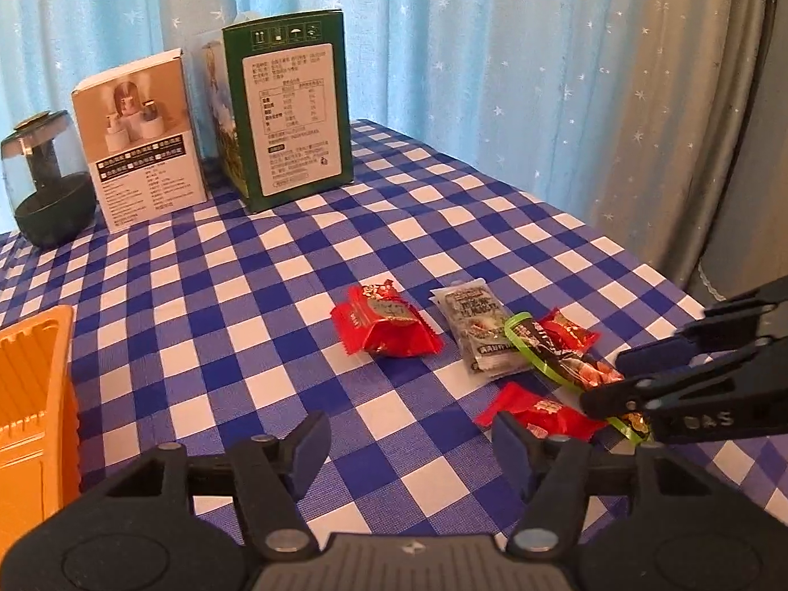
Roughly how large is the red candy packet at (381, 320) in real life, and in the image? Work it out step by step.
Actual span ≈ 5.5 cm
Opposite edges: (335, 328), (420, 315)
Apparent span = √((420 − 335)² + (328 − 315)²) = 86 px
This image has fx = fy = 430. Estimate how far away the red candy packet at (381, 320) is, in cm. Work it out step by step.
Distance from the camera = focal length × actual span ÷ apparent span = 430 × 5.5 ÷ 86 = 27.5 cm
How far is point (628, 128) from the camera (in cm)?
92.8
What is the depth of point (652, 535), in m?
0.054
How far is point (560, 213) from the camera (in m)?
0.437
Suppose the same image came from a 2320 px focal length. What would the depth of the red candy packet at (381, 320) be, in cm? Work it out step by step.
Distance from the camera = focal length × actual span ÷ apparent span = 2320 × 5.5 ÷ 86 = 148.4 cm
